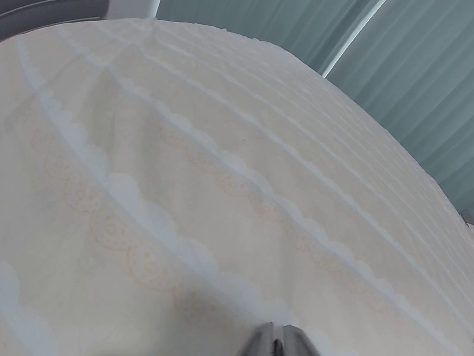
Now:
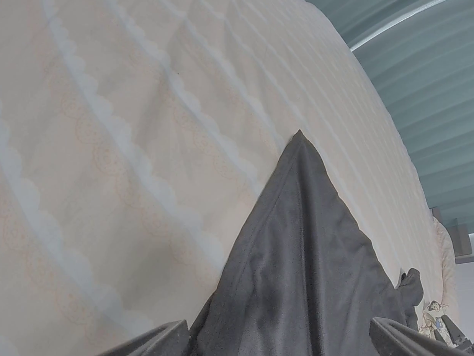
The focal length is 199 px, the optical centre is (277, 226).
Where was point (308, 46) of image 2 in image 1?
[261, 73]
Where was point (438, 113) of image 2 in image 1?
[434, 110]
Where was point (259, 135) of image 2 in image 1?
[117, 262]
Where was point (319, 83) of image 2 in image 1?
[284, 110]
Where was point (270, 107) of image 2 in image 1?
[165, 176]
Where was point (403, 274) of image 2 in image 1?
out of view
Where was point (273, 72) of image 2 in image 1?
[185, 111]
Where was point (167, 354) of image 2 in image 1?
on the gripper
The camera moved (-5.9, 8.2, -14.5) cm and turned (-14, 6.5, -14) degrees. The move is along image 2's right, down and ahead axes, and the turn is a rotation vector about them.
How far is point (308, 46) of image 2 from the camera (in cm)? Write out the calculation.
Match in image 1: (261, 73)
Lens distortion: too large to triangulate
Depth by eye ≈ 39.2 cm
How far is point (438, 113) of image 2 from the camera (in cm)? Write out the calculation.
Match in image 1: (434, 110)
Lens distortion: too large to triangulate
Depth by eye ≈ 98.0 cm
